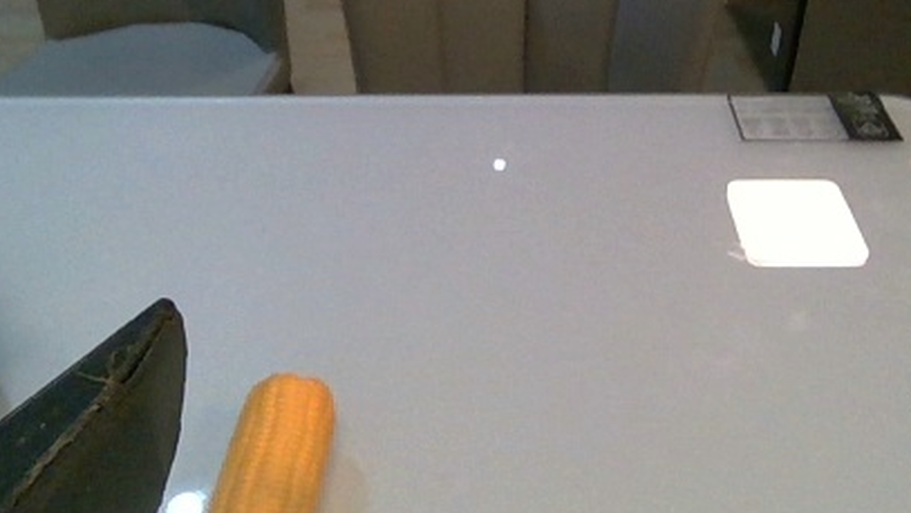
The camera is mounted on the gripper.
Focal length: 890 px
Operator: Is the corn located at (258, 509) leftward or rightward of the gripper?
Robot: left
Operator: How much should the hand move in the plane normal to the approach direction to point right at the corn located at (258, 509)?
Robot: left by 0.109 meters / down by 0.283 meters
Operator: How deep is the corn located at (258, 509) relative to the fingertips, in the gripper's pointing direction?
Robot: approx. 0.192 meters
